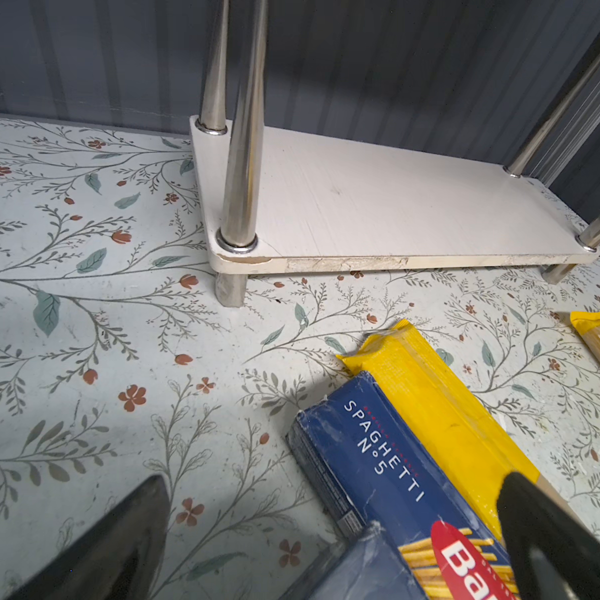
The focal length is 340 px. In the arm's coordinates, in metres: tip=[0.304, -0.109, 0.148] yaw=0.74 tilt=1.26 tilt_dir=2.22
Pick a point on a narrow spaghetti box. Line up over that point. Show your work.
Narrow spaghetti box: pixel (388, 468)
Going straight down, the gripper lands at: (265, 575)
Gap right in the picture ≈ 0.063 m
Gap up in the picture ≈ 0.044 m
Picture right, in the arm's axes = (cos(yaw), sin(yaw)) = (cos(0.74), sin(0.74)) = (0.738, 0.674)
Picture up, in the arm's axes = (-sin(yaw), cos(yaw)) = (-0.674, 0.738)
Move = gap right × picture right + gap up × picture up = 0.063 × (0.738, 0.674) + 0.044 × (-0.674, 0.738) = (0.017, 0.075) m
Goal = tip + move = (0.304, -0.109) + (0.017, 0.075) = (0.321, -0.034) m
Distance to move = √(0.017² + 0.075²) = 0.077 m
Lined up before moving (within 0.02 m)? 0.077 ≥ 0.02, so no
